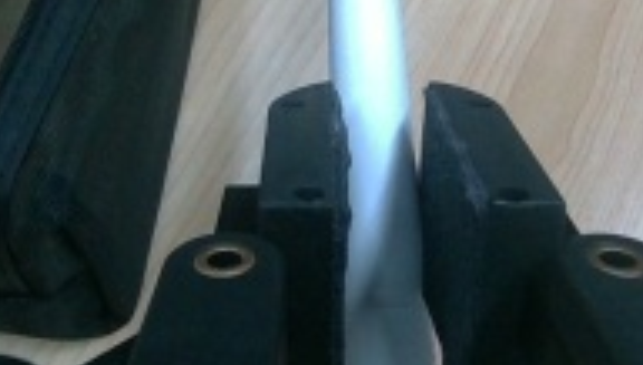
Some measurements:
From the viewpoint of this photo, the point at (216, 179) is 22 cm away.
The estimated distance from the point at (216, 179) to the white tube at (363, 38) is 11 cm.
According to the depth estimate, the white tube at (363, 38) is 12 cm from the camera.
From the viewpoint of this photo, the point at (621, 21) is 24 cm away.
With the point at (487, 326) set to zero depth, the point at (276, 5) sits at 17 cm.
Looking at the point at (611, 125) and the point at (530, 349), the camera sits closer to the point at (530, 349).
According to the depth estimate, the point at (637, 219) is 21 cm from the camera.
